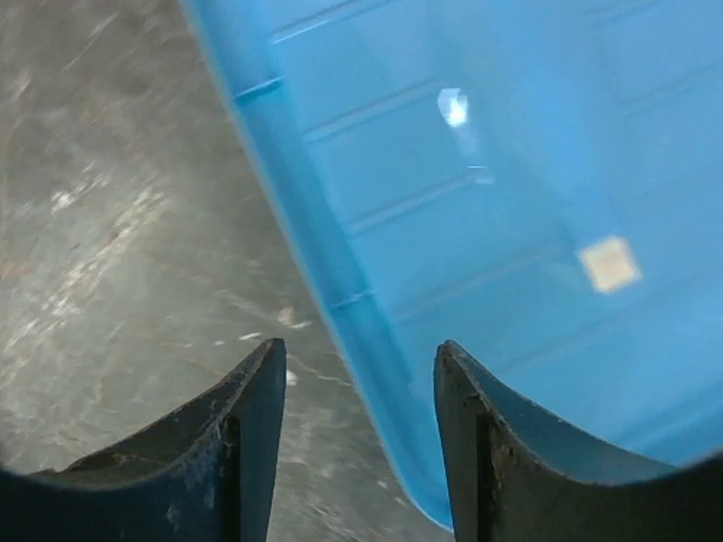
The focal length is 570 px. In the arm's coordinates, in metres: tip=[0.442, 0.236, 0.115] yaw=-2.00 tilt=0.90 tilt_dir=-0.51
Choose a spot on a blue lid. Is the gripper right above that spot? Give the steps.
Blue lid: pixel (544, 152)
Where the gripper would land: (336, 328)
Gap right in the picture ≈ 0.092 m
Gap up in the picture ≈ 0.075 m
Picture right, in the arm's axes = (cos(yaw), sin(yaw)) = (cos(-2.00), sin(-2.00)) = (-0.416, -0.909)
Picture up, in the arm's axes = (-sin(yaw), cos(yaw)) = (0.909, -0.416)
Move = gap right · picture right + gap up · picture up = 0.092 · (-0.416, -0.909) + 0.075 · (0.909, -0.416) = (0.030, -0.115) m
Goal = tip + move = (0.442, 0.236) + (0.030, -0.115) = (0.472, 0.121) m
Length of the move = √(0.030² + (-0.115)²) = 0.119 m
Lined up (within 0.02 m)? 0.119 ≥ 0.02, so no
